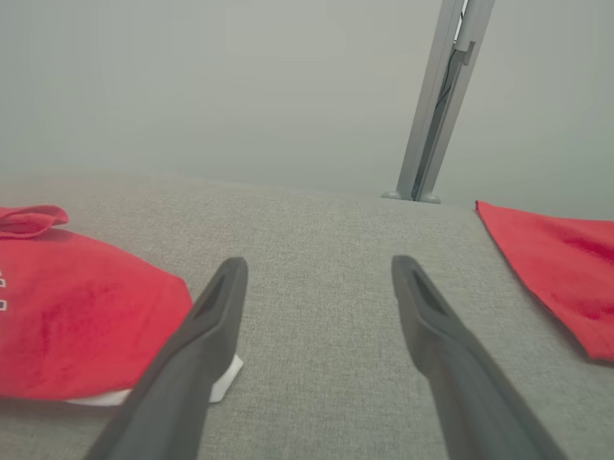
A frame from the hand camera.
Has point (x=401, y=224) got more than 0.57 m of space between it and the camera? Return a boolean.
False
